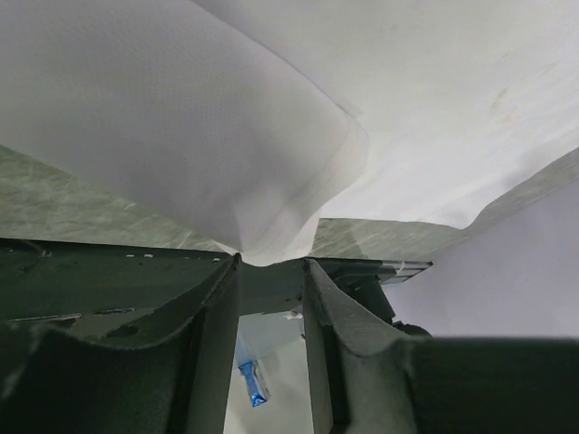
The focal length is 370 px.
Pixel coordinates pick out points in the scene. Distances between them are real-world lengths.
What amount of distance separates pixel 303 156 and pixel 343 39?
0.054 meters

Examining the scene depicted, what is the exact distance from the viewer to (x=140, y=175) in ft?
0.456

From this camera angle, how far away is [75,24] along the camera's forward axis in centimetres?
8.5

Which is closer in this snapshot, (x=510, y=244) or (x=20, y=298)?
(x=20, y=298)

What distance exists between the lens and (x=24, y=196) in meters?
0.126

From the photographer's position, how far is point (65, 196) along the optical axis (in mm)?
134

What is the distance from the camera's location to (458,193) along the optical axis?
0.343 metres

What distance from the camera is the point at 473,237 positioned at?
652mm

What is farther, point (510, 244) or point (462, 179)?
point (510, 244)

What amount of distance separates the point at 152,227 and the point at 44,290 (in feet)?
0.207

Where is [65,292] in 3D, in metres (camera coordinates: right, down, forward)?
(-0.118, 0.040, 0.189)

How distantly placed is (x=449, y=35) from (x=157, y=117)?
4.51 inches

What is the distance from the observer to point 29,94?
95 mm

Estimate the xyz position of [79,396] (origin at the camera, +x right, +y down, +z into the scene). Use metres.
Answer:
(-0.033, 0.029, 0.057)

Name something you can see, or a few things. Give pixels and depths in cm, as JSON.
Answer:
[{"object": "white cloth", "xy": [268, 134], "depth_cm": 14.7}]

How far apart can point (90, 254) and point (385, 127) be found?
15.7 centimetres

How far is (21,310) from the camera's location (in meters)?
0.184
